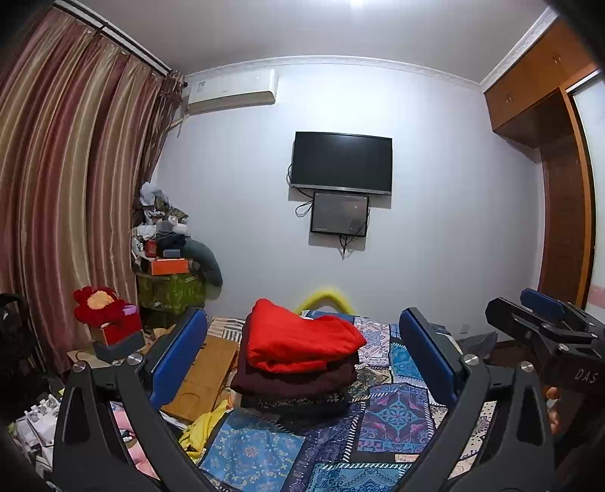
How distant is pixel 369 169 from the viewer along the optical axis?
1564 mm

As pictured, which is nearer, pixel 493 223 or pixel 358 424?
pixel 358 424

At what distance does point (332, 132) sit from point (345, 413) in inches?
66.66

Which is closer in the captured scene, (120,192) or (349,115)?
(120,192)

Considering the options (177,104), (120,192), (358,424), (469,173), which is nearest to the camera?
(358,424)

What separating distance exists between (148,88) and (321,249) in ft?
7.097

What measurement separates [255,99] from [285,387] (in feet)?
6.629

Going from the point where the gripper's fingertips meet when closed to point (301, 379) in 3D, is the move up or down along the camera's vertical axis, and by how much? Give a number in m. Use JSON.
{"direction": "down", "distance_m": 0.238}

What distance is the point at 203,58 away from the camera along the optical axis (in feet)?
4.961

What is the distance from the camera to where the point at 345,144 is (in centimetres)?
157.7

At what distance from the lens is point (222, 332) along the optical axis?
106.9cm

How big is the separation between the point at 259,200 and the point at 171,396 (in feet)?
5.717

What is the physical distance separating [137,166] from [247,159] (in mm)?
977

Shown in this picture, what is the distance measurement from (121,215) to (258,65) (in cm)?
177.6

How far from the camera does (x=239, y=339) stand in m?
1.041

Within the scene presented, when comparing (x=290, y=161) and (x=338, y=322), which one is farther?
(x=290, y=161)

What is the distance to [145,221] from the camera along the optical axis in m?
1.677

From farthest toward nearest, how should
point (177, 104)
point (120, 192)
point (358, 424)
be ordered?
point (177, 104)
point (120, 192)
point (358, 424)

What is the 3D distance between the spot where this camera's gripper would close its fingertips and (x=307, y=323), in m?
0.458

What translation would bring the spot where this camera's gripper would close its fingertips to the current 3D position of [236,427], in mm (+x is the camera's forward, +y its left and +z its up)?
(253, 149, -374)

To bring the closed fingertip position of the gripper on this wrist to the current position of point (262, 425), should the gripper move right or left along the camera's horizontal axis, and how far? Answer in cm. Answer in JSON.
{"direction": "left", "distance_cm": 9.2}

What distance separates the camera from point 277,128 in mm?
1695

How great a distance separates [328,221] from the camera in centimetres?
161.3

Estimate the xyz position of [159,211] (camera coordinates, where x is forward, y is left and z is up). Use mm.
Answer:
(1688, 1223, 286)

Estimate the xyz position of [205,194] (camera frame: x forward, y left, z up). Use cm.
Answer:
(179.6, 82.3, 42.5)

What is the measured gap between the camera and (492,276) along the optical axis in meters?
1.518

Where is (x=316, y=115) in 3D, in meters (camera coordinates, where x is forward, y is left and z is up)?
(1.647, -0.107, 1.037)
